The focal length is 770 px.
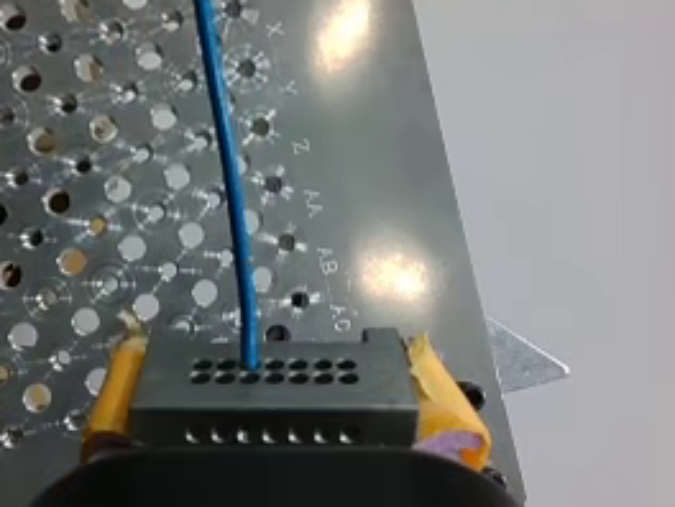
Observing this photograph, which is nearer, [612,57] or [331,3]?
[331,3]

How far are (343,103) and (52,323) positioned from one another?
0.121 metres

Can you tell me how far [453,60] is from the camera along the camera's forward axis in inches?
11.08

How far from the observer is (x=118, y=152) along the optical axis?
24.6 centimetres

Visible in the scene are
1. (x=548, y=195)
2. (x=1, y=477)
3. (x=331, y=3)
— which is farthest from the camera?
(x=548, y=195)

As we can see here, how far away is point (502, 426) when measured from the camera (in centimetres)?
27.2

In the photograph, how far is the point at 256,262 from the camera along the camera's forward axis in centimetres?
25.6

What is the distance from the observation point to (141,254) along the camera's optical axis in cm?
24.7

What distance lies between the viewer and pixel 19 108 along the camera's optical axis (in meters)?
0.239

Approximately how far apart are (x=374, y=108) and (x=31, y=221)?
4.73 inches

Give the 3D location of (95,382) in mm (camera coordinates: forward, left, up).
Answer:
(242, 78, -42)

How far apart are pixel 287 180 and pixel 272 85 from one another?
0.106 feet

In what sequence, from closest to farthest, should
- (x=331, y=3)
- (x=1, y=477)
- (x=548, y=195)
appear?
1. (x=1, y=477)
2. (x=331, y=3)
3. (x=548, y=195)

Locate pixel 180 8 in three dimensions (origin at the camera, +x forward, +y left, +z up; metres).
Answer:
(0.251, 0.052, 0.081)

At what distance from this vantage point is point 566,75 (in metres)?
0.294

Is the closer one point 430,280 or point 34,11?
point 34,11

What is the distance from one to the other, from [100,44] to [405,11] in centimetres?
10.4

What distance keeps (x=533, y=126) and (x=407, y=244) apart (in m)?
0.068

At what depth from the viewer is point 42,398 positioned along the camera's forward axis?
0.239m

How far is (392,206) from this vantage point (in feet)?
0.876

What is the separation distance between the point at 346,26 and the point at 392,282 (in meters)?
0.089

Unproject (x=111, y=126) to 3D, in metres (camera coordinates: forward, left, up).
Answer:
(0.245, 0.074, 0.041)

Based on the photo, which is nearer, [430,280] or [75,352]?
[75,352]
